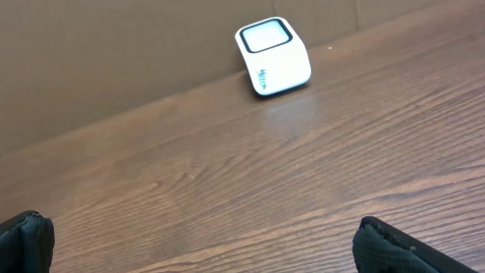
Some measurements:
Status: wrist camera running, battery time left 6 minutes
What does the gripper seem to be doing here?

Possibly approaching an object on the table

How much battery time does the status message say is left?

The message says 6 minutes of battery time are left.

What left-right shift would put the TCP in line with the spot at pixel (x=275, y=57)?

Right by 11 centimeters

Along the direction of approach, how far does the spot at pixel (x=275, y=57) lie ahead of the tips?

39 centimeters

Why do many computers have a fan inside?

The fan moves air through the computer to keep its parts from overheating.

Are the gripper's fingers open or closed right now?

They are open, with a wide gap between them.

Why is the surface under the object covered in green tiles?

It isn't tiled or green; it is a brown surface with a wood grain.

